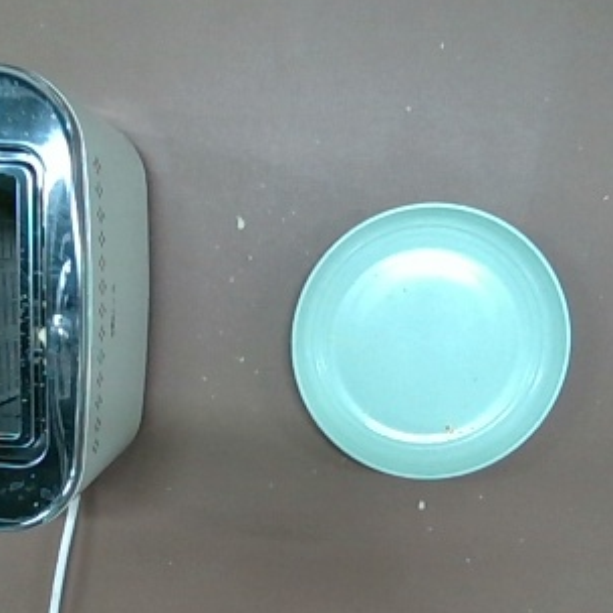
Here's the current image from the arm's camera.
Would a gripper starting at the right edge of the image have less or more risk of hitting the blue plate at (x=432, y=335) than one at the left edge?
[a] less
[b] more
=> b
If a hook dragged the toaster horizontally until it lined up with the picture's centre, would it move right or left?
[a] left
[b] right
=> b
